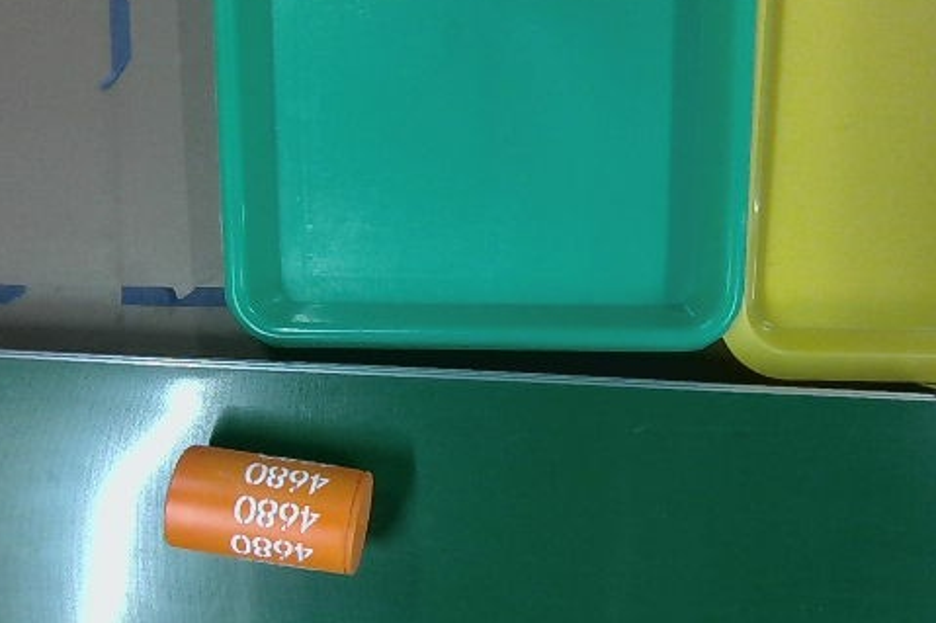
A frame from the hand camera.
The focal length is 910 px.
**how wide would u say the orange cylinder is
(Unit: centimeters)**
4.5 cm

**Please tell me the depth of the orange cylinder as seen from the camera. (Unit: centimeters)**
39.1 cm

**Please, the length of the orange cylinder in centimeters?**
8.6 cm

